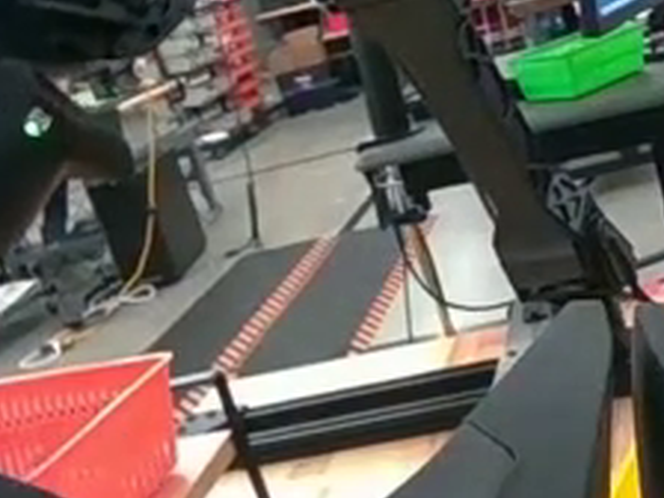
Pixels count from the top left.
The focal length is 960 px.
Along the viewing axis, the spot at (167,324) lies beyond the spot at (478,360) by 285.4 cm.
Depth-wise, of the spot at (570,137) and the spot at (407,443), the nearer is the spot at (407,443).
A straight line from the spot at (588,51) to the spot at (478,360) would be 42.4 cm long.
